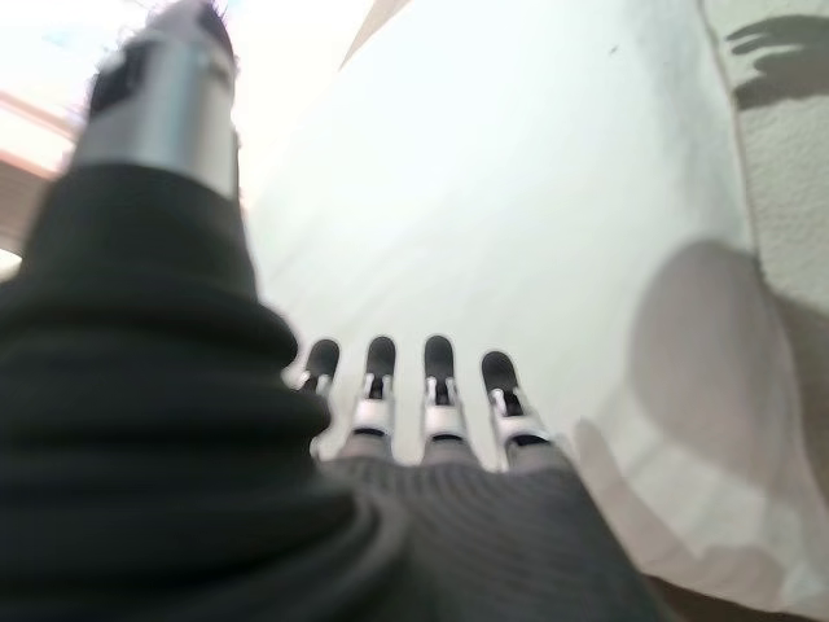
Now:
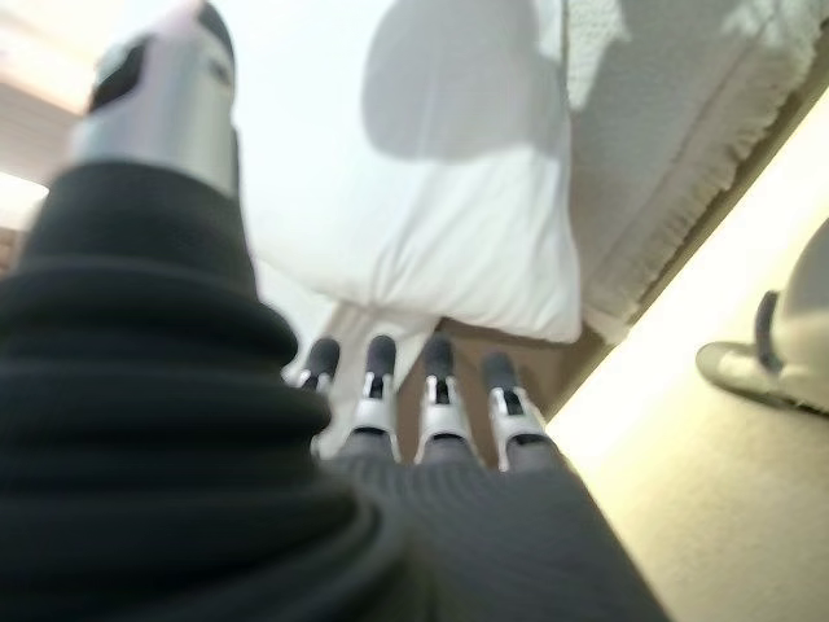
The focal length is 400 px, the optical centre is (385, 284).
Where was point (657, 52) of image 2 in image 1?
out of view
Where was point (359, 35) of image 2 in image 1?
[496, 258]
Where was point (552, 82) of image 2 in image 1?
[746, 311]
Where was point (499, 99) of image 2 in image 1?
[682, 334]
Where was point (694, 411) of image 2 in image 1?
out of view
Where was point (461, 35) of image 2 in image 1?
[620, 265]
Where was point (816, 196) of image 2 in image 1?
out of view
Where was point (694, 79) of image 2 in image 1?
out of view
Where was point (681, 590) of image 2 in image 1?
out of view
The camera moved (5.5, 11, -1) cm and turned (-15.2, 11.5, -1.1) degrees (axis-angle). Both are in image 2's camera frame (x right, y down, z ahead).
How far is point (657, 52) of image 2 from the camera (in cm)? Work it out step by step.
Same point in image 1: out of view, so can't triangulate
Depth by eye ≈ 37.0 cm
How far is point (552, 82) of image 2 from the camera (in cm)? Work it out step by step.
Same point in image 1: (746, 311)
Lens distortion: too large to triangulate
Depth by eye ≈ 34.6 cm
